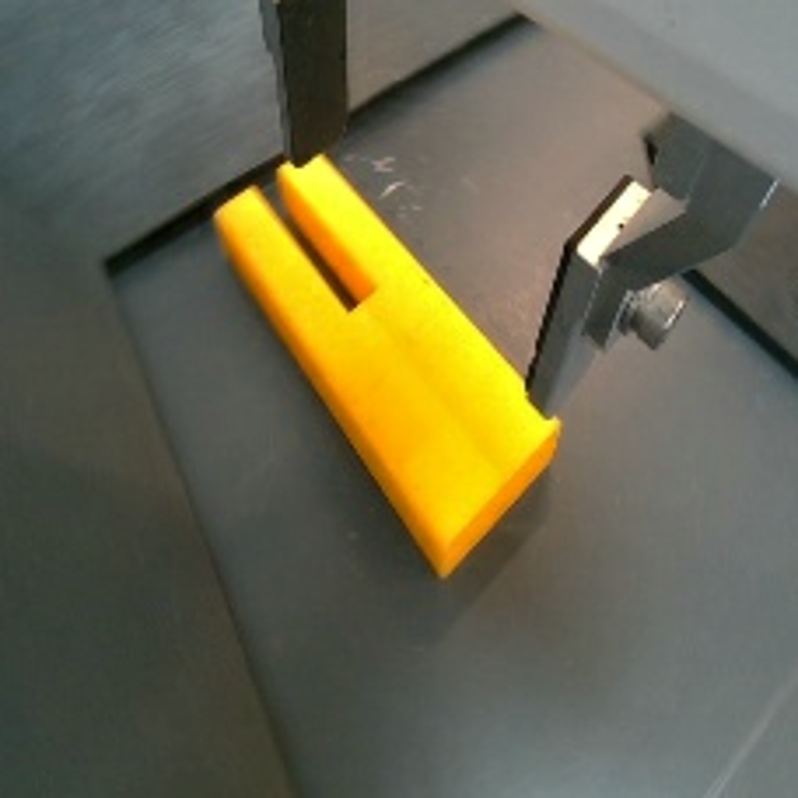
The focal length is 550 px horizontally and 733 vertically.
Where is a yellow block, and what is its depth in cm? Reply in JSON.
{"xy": [442, 421], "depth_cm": 18.3}
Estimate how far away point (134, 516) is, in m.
0.167
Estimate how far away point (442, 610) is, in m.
0.174
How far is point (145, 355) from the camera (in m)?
0.229
